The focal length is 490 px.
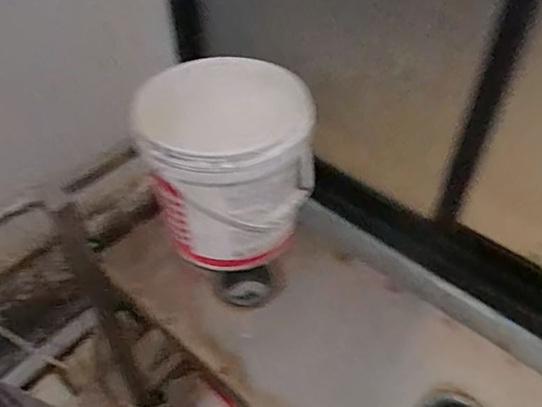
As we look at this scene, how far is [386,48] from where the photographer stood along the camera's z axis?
838 millimetres

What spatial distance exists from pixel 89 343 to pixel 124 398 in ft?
0.614

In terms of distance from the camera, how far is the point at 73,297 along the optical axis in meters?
1.378

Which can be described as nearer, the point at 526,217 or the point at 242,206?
the point at 242,206

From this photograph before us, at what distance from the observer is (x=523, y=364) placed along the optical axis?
862mm

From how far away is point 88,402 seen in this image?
140.3 cm

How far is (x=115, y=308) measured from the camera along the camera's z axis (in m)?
1.399

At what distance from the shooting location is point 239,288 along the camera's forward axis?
987mm

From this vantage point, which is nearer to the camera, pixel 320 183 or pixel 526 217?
pixel 320 183

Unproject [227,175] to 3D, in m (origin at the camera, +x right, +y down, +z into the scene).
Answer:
(-0.068, -0.043, 0.764)

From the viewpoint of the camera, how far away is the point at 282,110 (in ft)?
3.236

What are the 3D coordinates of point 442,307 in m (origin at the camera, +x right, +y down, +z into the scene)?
(0.328, 0.198, 0.944)

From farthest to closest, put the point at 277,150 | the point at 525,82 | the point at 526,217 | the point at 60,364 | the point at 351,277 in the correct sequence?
1. the point at 60,364
2. the point at 526,217
3. the point at 351,277
4. the point at 525,82
5. the point at 277,150

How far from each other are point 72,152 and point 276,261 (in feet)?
1.658

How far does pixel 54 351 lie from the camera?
4.630ft

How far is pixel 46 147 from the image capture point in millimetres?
1053

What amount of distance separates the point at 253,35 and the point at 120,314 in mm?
928

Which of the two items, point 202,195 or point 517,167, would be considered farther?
point 517,167

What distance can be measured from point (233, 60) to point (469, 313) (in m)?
0.648

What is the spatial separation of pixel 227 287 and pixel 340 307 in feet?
0.751

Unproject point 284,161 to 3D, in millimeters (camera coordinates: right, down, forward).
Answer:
(21, -66, 776)

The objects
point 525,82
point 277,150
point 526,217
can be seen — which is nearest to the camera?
point 277,150

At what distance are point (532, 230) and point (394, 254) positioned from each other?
1.164 ft
